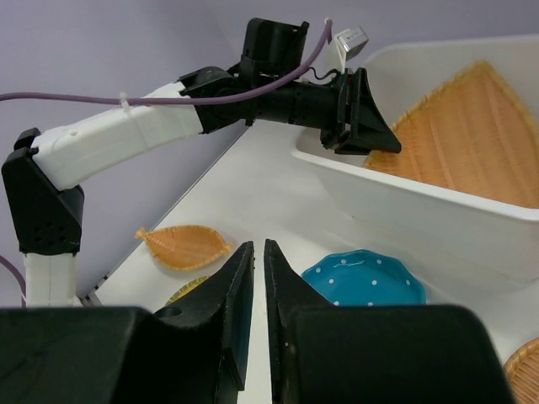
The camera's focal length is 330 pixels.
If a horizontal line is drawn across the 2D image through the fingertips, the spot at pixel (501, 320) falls below it.
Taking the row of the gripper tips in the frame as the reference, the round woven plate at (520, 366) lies below it.
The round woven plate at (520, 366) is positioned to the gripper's right.
